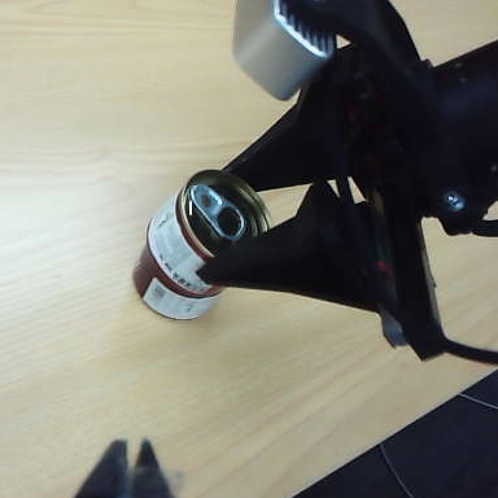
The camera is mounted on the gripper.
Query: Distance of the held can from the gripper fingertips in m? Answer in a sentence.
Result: That's about 0.213 m.
